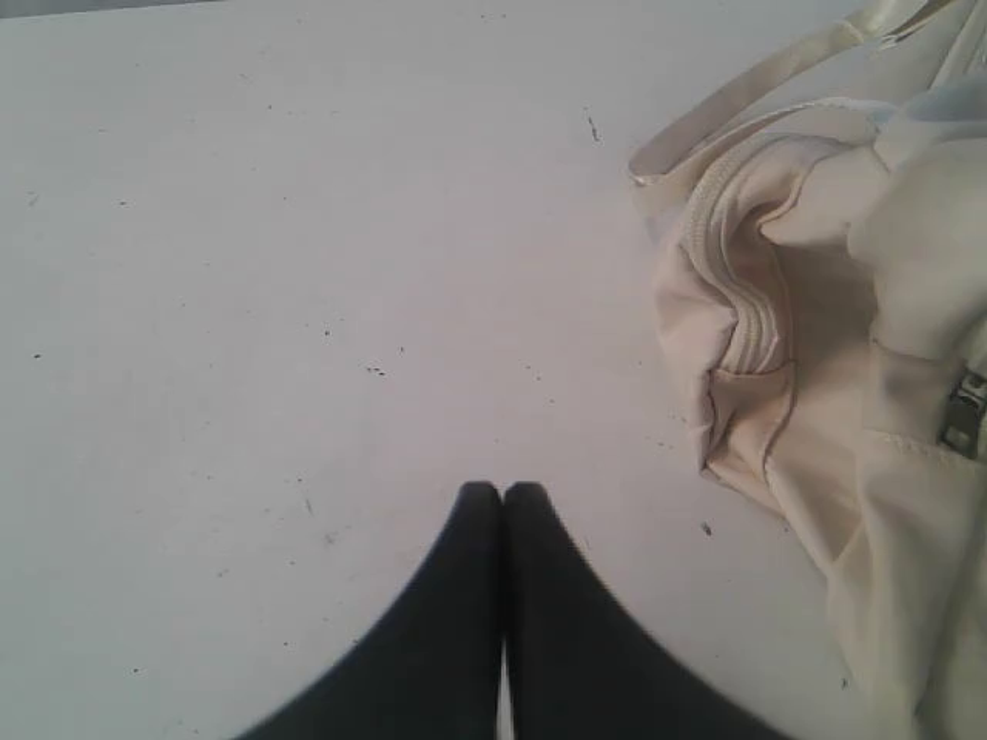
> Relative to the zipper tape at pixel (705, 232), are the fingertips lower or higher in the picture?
Lower.
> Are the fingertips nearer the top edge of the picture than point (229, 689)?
Yes.
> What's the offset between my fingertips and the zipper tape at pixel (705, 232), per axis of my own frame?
Right 6.2 cm; up 2.1 cm; forward 12.3 cm.
